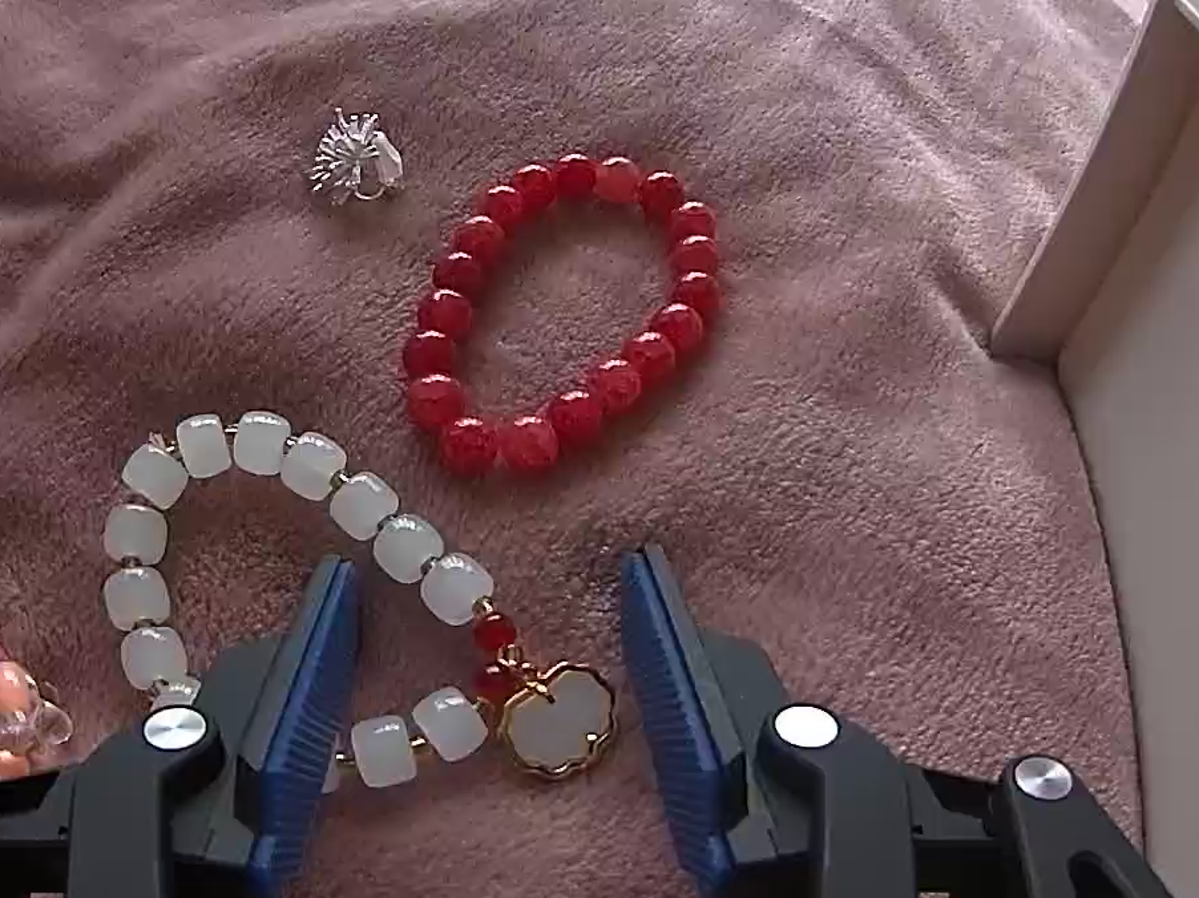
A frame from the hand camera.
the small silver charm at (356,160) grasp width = 1.8 centimetres
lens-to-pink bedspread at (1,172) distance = 16.0 centimetres
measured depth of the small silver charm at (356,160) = 16.5 centimetres
